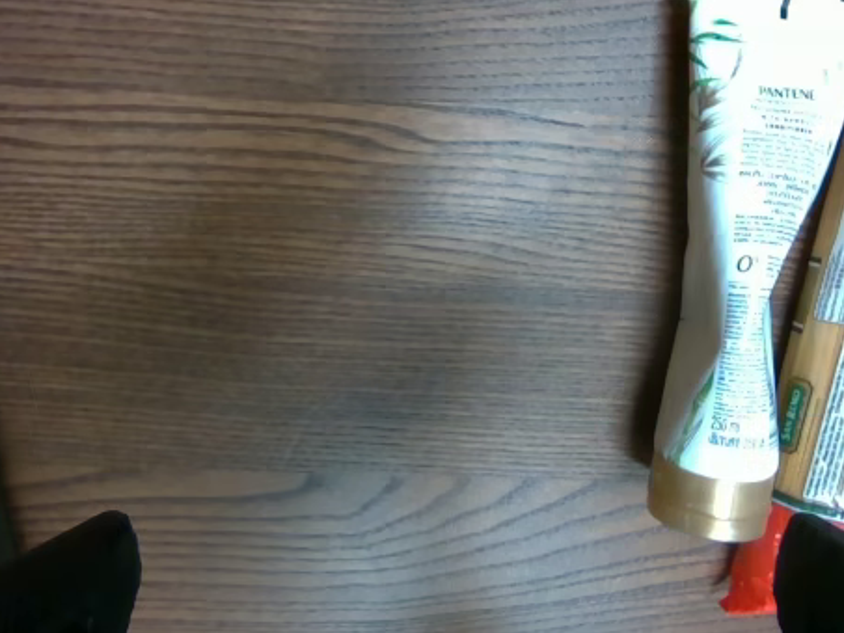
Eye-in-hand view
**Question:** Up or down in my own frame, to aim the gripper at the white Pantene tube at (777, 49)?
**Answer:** up

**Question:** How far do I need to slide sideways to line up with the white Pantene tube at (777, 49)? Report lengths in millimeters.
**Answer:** right: 121 mm

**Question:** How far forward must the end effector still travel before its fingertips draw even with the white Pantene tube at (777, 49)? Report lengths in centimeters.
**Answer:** about 17.2 cm

